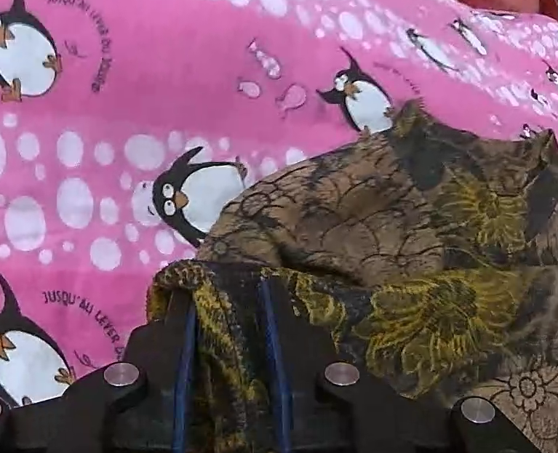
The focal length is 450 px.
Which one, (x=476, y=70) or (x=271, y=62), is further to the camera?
(x=476, y=70)

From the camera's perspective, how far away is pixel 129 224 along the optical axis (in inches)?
7.53

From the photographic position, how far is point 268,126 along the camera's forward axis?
0.754 feet

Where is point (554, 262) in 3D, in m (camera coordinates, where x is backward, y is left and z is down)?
(-0.278, -0.199, 0.031)

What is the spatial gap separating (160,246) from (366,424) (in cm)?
14.4

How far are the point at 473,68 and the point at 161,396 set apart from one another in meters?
0.379

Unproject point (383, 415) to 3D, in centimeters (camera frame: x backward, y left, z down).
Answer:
(-7.4, -1.9, 3.4)

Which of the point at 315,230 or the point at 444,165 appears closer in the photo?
the point at 315,230

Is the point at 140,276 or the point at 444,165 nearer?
the point at 140,276

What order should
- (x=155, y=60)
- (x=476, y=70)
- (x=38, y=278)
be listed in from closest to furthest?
(x=38, y=278)
(x=155, y=60)
(x=476, y=70)

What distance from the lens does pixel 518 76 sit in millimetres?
413

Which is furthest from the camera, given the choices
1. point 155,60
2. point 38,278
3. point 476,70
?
point 476,70

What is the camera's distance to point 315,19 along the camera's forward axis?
0.252 m

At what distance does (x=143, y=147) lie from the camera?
0.198 metres

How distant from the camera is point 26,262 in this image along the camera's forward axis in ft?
0.533

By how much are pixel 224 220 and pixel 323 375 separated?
0.125 meters

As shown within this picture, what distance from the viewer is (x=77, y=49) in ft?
0.584

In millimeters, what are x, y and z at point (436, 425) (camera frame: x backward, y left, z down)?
(-74, -30, 37)

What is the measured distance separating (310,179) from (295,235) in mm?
34

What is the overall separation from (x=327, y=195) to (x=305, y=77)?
7.0cm

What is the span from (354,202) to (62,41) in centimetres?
16.4

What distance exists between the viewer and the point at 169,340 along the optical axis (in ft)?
0.314

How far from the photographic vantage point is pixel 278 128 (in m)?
0.233
